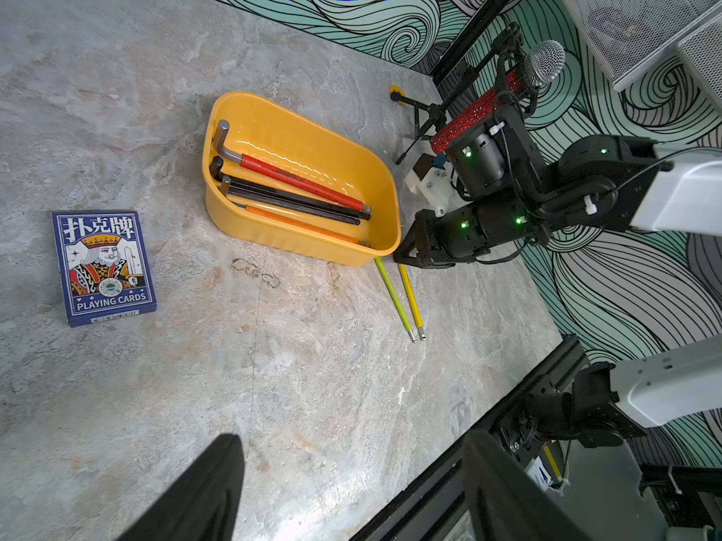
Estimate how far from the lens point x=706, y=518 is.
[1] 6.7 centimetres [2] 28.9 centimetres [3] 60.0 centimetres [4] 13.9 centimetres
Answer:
3
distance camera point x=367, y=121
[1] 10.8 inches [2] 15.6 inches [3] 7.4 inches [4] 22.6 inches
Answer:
4
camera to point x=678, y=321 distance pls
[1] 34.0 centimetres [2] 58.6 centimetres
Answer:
2
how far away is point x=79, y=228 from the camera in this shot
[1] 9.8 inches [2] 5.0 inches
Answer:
1
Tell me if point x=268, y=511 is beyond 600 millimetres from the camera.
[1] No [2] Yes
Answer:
1
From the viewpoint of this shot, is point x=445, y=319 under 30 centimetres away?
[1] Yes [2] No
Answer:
2
